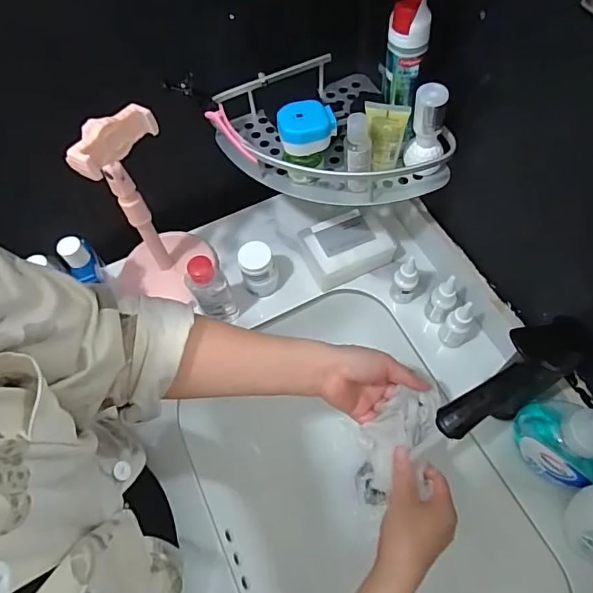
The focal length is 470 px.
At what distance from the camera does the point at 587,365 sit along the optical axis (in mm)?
474

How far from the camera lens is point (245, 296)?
63.5 centimetres

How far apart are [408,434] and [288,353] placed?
155 millimetres

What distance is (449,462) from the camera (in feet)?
1.926

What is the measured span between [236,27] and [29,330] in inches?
15.47

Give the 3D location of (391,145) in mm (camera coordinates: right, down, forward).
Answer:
(100, -159, 482)

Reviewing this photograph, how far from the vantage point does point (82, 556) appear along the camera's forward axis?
279mm

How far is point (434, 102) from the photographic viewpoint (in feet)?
1.419

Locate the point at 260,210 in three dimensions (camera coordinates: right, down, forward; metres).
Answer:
(-0.052, -0.128, 0.695)

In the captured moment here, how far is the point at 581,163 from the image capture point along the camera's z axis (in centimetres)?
37.8

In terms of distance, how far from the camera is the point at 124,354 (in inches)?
14.89

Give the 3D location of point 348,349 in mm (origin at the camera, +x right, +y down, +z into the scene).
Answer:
(53, 52, 477)

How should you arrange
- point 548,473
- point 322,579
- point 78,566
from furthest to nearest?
1. point 322,579
2. point 548,473
3. point 78,566

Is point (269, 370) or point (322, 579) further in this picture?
point (322, 579)

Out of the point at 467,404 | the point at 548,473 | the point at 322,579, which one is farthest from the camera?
the point at 322,579

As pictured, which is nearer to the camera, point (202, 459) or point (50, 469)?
point (50, 469)

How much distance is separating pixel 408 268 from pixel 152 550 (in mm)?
378

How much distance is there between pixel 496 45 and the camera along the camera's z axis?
0.384 m

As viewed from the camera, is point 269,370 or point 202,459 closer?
point 269,370

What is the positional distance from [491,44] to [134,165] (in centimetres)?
38.1

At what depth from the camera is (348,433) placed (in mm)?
674

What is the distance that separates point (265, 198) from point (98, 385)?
41.7 cm

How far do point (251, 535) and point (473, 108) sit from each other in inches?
20.31
